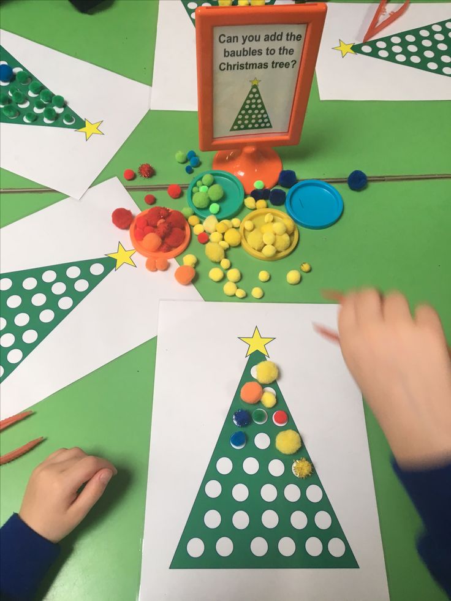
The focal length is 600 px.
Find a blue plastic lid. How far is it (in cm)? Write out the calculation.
Location: (314, 204)
Endpoints: (287, 198), (342, 210)
Size in pixels = sqrt((342 - 287)**2 + (210 - 198)**2) = 56 px
Actual size ~ 7.4 cm
Distance from the camera = focal length * actual size / size in pixels = 600 * 7.4 / 56 = 79.3 cm
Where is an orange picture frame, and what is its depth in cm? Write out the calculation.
Location: (302, 71)
Endpoints: (223, 148), (281, 5)
Size in pixels = sqrt((281 - 223)**2 + (148 - 5)**2) = 154 px
Actual size ~ 16.5 cm
Distance from the camera = focal length * actual size / size in pixels = 600 * 16.5 / 154 = 64.3 cm
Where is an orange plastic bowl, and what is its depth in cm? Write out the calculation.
Location: (158, 252)
Endpoints: (130, 237), (185, 247)
Size in pixels = sqrt((185 - 130)**2 + (247 - 237)**2) = 56 px
Actual size ~ 7.0 cm
Distance from the camera = focal length * actual size / size in pixels = 600 * 7.0 / 56 = 75.0 cm
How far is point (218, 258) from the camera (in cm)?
73.6
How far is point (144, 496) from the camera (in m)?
0.64
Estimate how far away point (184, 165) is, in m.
0.81
